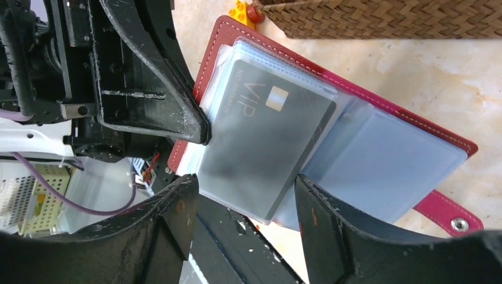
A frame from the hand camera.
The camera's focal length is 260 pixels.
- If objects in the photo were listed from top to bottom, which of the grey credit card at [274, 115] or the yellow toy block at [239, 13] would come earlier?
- the yellow toy block
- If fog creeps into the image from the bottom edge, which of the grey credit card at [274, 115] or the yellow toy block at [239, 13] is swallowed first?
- the grey credit card
